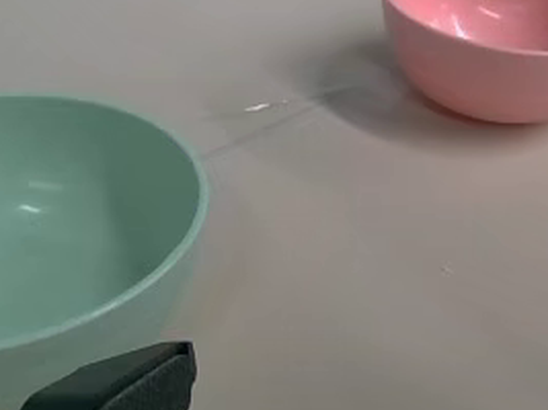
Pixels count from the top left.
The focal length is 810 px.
Is the surface at (280, 99) more distant from the camera than 200 millimeters? Answer in JSON.

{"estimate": true}

depth check: the surface at (274, 294) vs the surface at (456, 91), which is farther
Answer in JSON.

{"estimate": "surface at (456, 91)"}

Depth order question: does the surface at (516, 370) come after the surface at (413, 257) going away from the camera? Answer in JSON.

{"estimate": false}

Is the surface at (444, 404) in excess of 500 millimeters from the lens? Answer in JSON.

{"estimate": false}

I want to know how far the surface at (485, 62) is from the camera. Report lengths in mm. Answer in JSON.

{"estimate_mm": 357}

